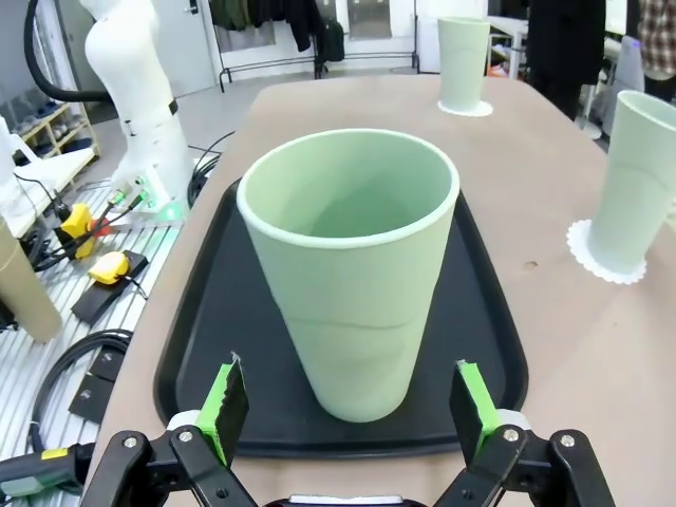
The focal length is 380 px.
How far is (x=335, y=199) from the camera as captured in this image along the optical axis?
195 millimetres

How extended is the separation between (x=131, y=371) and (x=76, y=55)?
5.211m

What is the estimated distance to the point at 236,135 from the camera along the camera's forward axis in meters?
0.577

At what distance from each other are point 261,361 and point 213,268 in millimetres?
120

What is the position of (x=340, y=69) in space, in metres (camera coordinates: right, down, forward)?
(0.014, -2.051, 3.668)

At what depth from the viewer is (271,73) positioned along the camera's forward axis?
3701 mm

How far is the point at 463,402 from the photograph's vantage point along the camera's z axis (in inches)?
4.51

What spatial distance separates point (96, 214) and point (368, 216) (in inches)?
25.47

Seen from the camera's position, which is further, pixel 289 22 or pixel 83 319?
pixel 289 22

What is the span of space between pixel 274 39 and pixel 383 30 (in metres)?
1.126

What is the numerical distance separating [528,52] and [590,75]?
38.1 cm

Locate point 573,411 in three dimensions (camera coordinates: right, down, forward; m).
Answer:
(0.162, 0.102, 0.219)

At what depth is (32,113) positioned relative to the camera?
2260 millimetres

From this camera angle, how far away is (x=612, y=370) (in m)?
0.235

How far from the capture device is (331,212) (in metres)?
0.199

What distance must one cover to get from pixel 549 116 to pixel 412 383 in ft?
1.866

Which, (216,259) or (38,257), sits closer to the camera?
(216,259)

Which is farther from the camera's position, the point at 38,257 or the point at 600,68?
the point at 600,68

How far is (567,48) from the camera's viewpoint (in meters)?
1.486

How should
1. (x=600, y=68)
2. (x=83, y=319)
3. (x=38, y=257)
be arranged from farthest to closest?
1. (x=600, y=68)
2. (x=38, y=257)
3. (x=83, y=319)

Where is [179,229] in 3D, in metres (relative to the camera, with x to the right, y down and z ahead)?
(-0.288, -0.064, 0.649)

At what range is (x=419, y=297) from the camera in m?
0.154

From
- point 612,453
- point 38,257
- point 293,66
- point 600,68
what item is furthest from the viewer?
point 293,66
